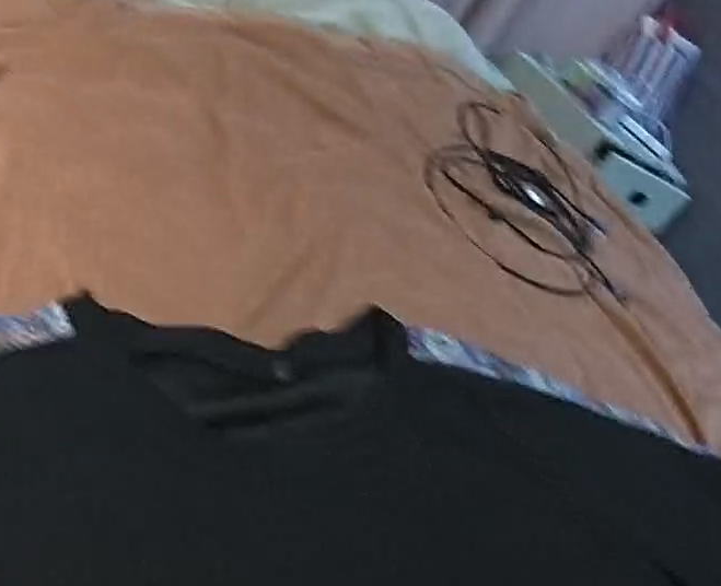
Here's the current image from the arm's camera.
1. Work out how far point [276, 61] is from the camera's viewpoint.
0.633 metres.
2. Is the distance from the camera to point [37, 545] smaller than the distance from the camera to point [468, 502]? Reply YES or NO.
YES.
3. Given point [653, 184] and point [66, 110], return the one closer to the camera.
Point [66, 110].
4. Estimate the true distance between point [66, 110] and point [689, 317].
0.731 metres.
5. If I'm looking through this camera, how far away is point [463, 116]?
0.783 metres.
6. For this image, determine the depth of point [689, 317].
0.797 metres.
